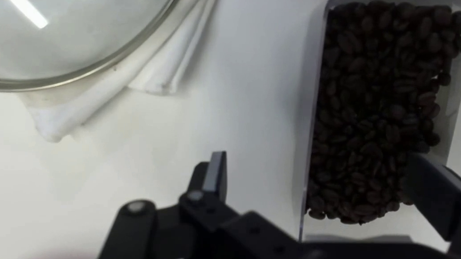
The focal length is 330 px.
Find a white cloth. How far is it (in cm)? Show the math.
Position in the image: (151, 70)
Edge pixels: (39, 133), (211, 12)
Apparent size = √((211 − 39)² + (133 − 12)²) = 210 px
True size ≈ 12.9 cm
Depth = focal length × true size / apparent size = 330 × 12.9 / 210 = 20.3 cm
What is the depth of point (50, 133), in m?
0.199
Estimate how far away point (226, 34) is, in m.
0.208
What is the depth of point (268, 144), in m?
0.235
